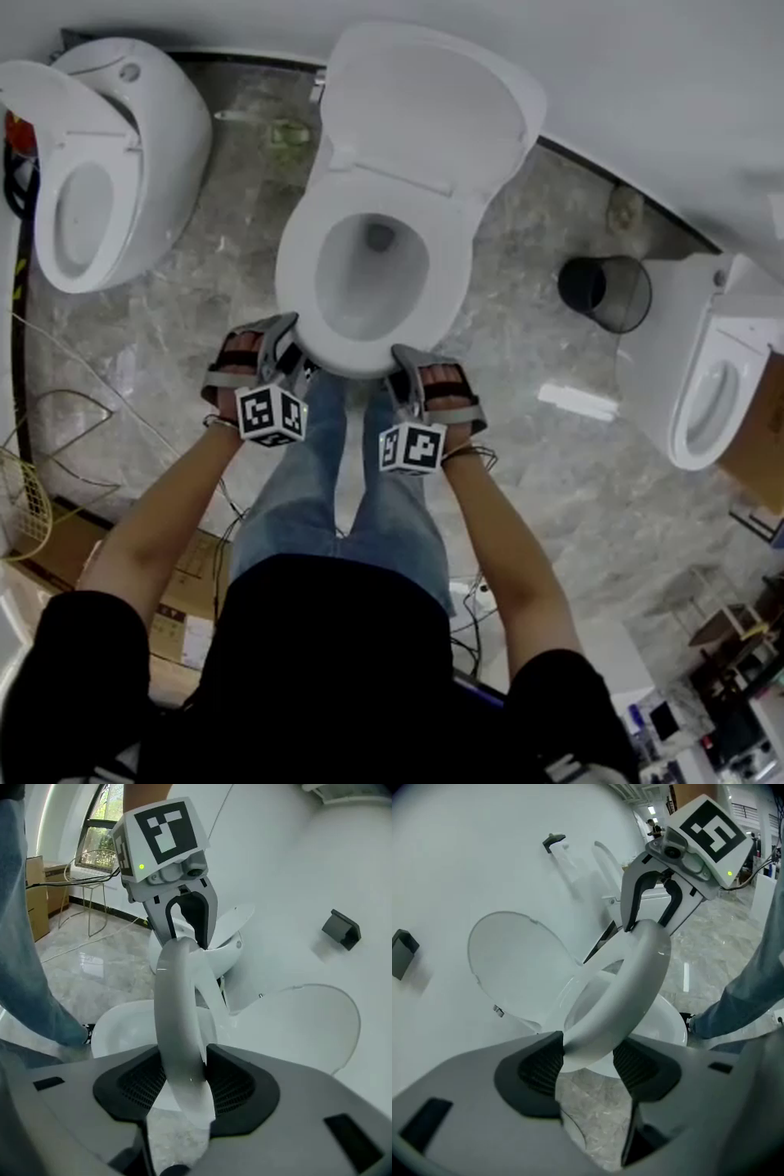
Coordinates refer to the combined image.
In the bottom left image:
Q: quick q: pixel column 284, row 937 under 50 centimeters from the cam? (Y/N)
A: N
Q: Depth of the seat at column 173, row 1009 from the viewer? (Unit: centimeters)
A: 10
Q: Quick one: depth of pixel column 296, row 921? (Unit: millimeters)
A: 695
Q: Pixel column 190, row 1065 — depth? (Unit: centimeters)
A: 9
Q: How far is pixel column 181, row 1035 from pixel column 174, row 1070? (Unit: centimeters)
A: 3
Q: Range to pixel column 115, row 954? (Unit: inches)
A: 37
